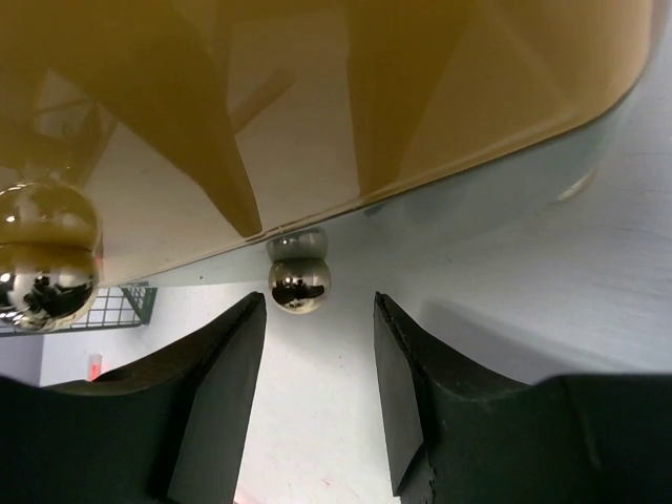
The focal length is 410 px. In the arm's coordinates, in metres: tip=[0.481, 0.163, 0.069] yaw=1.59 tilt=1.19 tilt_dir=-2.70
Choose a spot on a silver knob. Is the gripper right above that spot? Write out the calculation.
Silver knob: at (299, 284)
Where the gripper would land: (318, 303)
Gap right in the picture: about 0.000 m
Gap up in the picture: about 0.007 m
Picture right, in the arm's axes = (cos(yaw), sin(yaw)) = (cos(1.59), sin(1.59)) = (-0.019, 1.000)
Picture up, in the arm's axes = (-sin(yaw), cos(yaw)) = (-1.000, -0.019)
Move = gap right * picture right + gap up * picture up = 0.000 * (-0.019, 1.000) + 0.007 * (-1.000, -0.019) = (-0.007, 0.000) m
New position = tip + move = (0.481, 0.163) + (-0.007, 0.000) = (0.474, 0.163) m
Distance to move = sqrt((-0.007)^2 + 0.000^2) = 0.007 m
Lined up (within 0.02 m)? 0.007 < 0.02, so yes
